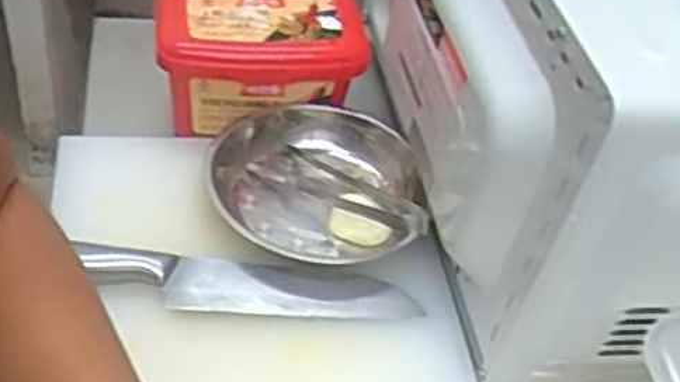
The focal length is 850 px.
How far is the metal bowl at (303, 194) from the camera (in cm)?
60.8
